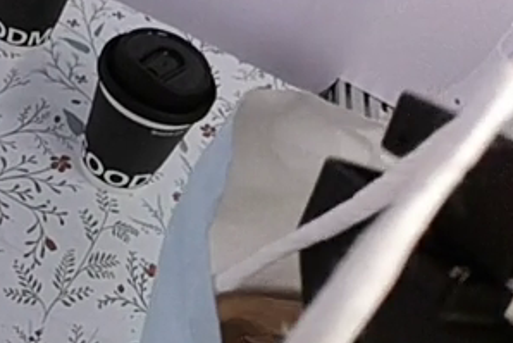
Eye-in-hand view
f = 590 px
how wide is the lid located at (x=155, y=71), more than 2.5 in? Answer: yes
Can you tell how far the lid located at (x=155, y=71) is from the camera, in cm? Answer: ~40.1 cm
